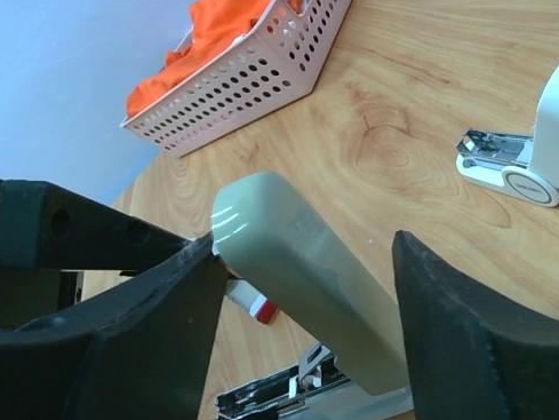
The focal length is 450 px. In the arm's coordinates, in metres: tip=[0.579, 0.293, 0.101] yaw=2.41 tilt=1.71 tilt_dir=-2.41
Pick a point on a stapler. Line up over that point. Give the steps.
Stapler: pixel (534, 168)
Going straight down, the gripper lands at: (428, 344)
Gap right in the picture ≈ 0.071 m
Gap up in the picture ≈ 0.034 m
Picture right, in the arm's axes = (cos(yaw), sin(yaw)) = (cos(2.41), sin(2.41)) = (-0.744, 0.668)
Picture up, in the arm's axes = (-sin(yaw), cos(yaw)) = (-0.668, -0.744)
Move = gap right × picture right + gap up × picture up = 0.071 × (-0.744, 0.668) + 0.034 × (-0.668, -0.744) = (-0.076, 0.022) m
Target = tip + move = (0.579, 0.293) + (-0.076, 0.022) = (0.503, 0.315) m
Distance to move = √((-0.076)² + 0.022²) = 0.079 m
Already lined up (within 0.02 m)? 0.079 ≥ 0.02, so no
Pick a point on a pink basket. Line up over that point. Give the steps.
Pink basket: pixel (270, 70)
Going straight down, the gripper lands at: (428, 344)
Gap right in the picture ≈ -0.086 m
Gap up in the picture ≈ 0.290 m
Picture right, in the arm's axes = (cos(yaw), sin(yaw)) = (cos(2.41), sin(2.41)) = (-0.744, 0.668)
Picture up, in the arm's axes = (-sin(yaw), cos(yaw)) = (-0.668, -0.744)
Move = gap right × picture right + gap up × picture up = -0.086 × (-0.744, 0.668) + 0.290 × (-0.668, -0.744) = (-0.130, -0.273) m
Target = tip + move = (0.579, 0.293) + (-0.130, -0.273) = (0.449, 0.020) m
Distance to move = √((-0.130)² + (-0.273)²) = 0.302 m
Already lined up (within 0.02 m)? 0.302 ≥ 0.02, so no
